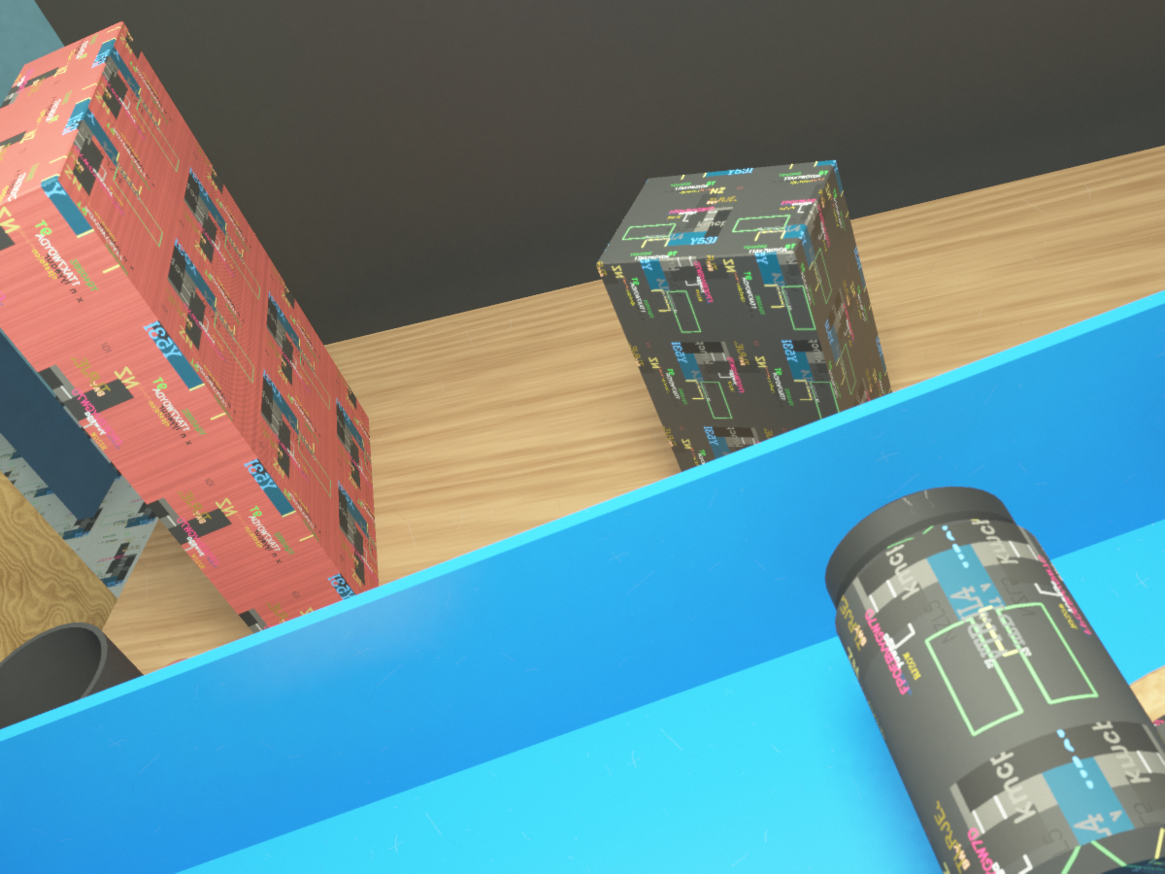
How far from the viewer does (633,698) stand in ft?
1.742

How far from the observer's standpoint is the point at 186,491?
55.9 cm

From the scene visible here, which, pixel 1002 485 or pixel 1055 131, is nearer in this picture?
pixel 1002 485

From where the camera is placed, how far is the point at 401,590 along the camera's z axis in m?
0.470

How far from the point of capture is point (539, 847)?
500 mm

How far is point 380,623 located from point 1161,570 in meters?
0.325

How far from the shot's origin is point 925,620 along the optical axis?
35.9 centimetres

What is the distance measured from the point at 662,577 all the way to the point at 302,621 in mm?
148

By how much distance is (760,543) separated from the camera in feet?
1.587

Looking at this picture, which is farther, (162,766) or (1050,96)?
(1050,96)

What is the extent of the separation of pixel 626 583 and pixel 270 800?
0.198m

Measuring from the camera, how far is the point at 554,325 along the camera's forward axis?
79.7 cm

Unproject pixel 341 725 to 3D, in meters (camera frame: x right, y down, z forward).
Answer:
(-0.105, 0.126, 0.513)

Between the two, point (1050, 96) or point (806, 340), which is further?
point (1050, 96)

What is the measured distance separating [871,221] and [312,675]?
464 mm

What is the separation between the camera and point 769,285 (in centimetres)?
49.3

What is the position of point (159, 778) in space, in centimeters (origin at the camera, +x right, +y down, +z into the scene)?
(-18.5, 14.9, 51.6)
